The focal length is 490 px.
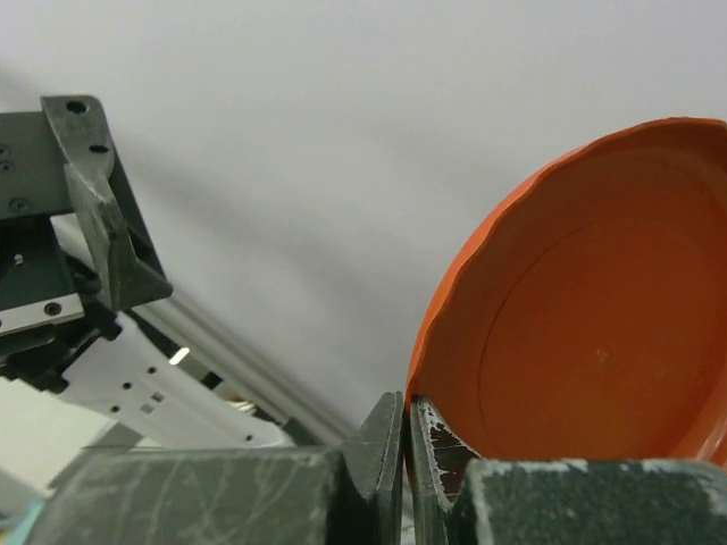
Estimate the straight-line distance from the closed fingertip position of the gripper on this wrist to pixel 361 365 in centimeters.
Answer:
40.5

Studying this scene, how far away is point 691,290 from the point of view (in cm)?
16.8

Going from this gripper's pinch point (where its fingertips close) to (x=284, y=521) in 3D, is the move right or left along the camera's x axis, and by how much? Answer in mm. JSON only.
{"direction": "left", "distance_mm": 18}

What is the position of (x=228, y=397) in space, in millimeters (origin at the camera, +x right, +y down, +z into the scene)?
(-146, 138, 558)

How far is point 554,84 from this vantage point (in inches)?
13.27

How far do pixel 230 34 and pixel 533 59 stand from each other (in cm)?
22.6

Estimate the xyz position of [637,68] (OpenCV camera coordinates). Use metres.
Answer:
(0.186, -0.138, 0.316)

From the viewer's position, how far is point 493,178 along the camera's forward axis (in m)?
0.387

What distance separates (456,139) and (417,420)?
0.307 metres

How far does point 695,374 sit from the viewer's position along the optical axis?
0.178 metres

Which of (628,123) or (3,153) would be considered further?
(628,123)

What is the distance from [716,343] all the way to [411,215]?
0.277 meters

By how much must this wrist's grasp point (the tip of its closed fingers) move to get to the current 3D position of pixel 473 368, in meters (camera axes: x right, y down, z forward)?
(0.021, -0.008, 0.005)

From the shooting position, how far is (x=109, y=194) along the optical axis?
168 mm

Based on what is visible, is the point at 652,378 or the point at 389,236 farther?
the point at 389,236

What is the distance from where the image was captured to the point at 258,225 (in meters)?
0.474

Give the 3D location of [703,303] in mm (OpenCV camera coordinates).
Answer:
(128, 12, 171)

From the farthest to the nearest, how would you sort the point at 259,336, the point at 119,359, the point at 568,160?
the point at 259,336 → the point at 119,359 → the point at 568,160

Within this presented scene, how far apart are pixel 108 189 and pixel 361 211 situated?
0.276 metres

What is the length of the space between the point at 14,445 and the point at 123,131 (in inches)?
52.16

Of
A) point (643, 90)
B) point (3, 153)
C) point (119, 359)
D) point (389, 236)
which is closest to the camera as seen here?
point (3, 153)

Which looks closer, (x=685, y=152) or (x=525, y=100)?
(x=685, y=152)

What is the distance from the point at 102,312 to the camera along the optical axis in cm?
35.1

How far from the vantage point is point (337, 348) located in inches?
21.26

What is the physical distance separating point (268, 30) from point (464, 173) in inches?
7.14

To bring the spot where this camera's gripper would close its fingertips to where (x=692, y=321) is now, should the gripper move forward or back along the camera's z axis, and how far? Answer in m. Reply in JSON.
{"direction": "forward", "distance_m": 0.026}

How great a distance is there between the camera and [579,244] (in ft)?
0.496
